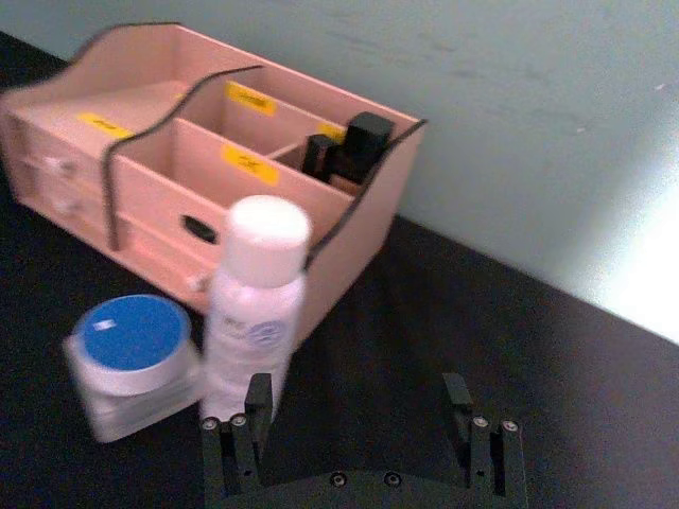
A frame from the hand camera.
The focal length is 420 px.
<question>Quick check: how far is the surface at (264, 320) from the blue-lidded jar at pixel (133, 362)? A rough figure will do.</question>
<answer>Approx. 8 centimetres.</answer>
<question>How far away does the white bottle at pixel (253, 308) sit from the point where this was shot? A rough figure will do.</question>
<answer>Approx. 18 centimetres.</answer>
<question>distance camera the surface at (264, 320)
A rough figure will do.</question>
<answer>Approx. 18 centimetres.</answer>
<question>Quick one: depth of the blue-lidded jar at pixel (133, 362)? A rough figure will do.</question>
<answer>Approx. 21 centimetres.</answer>
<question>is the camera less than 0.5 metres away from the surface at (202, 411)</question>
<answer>Yes.</answer>
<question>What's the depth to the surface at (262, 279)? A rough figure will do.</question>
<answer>Approx. 17 centimetres.</answer>
